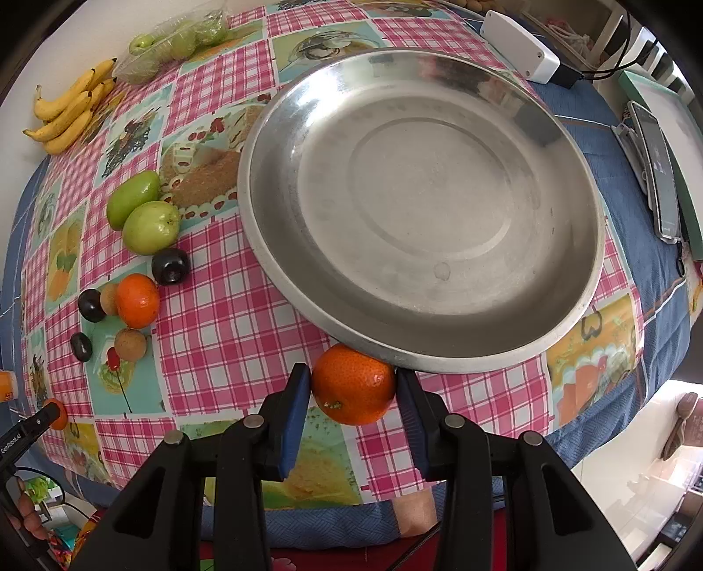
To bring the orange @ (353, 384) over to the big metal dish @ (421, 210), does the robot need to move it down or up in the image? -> Up
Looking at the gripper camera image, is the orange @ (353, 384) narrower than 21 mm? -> No
